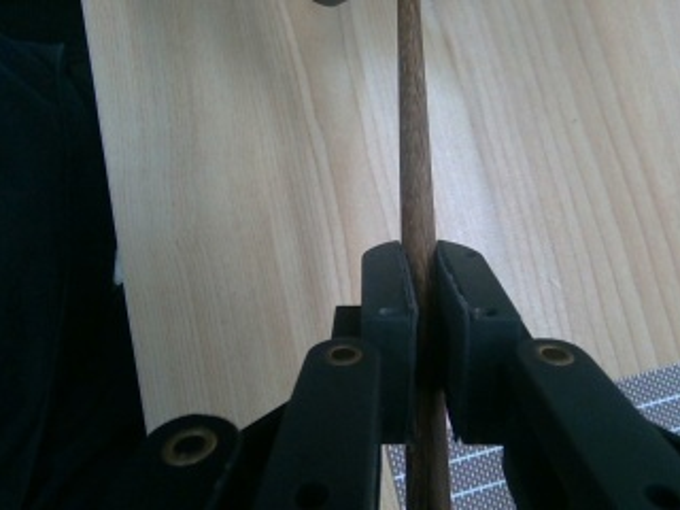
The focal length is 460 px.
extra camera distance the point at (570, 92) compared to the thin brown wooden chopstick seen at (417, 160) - 3.3 inches
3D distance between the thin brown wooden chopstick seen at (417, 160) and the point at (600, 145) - 5.1 inches
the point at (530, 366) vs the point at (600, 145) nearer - the point at (530, 366)
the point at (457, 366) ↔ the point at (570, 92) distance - 7.1 inches
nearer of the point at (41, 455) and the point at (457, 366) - the point at (457, 366)
